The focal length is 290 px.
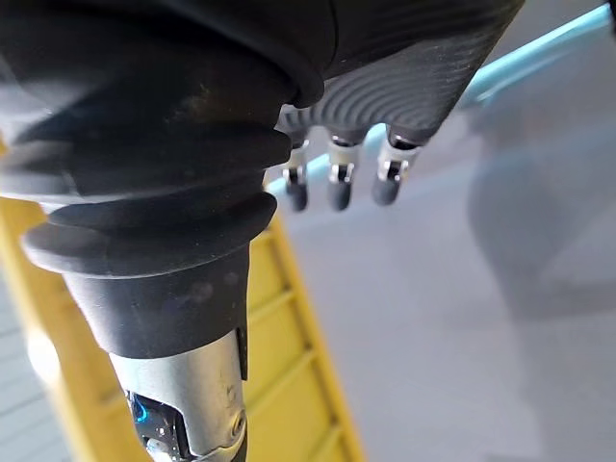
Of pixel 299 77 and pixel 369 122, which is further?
pixel 369 122

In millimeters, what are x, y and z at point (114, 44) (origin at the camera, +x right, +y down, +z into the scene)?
(-25, -27, 39)

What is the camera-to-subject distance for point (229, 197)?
62mm

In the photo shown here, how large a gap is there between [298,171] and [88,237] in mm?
124

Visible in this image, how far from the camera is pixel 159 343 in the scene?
0.068 m

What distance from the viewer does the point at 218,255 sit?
6.1 centimetres

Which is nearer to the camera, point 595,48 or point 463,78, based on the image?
point 463,78

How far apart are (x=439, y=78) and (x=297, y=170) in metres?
0.093

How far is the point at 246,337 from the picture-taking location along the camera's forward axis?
0.277ft

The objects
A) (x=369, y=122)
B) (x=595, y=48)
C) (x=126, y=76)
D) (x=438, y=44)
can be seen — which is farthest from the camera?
(x=595, y=48)

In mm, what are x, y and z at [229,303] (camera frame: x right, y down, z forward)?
(-17, 15, 72)

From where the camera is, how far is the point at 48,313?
117 millimetres

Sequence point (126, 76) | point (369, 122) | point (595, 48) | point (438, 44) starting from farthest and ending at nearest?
point (595, 48) > point (369, 122) > point (438, 44) > point (126, 76)

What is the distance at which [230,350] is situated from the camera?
0.255 feet

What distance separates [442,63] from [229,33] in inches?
2.14

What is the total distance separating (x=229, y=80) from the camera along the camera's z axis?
0.050 meters

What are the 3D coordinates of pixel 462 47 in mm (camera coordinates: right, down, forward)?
(37, -45, 68)

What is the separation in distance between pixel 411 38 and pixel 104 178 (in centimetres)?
6.7

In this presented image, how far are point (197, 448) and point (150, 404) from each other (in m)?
0.019

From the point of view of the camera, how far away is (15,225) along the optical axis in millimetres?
122

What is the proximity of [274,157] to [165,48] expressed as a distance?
0.028 m

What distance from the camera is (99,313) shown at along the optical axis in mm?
64

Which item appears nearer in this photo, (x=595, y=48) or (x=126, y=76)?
(x=126, y=76)
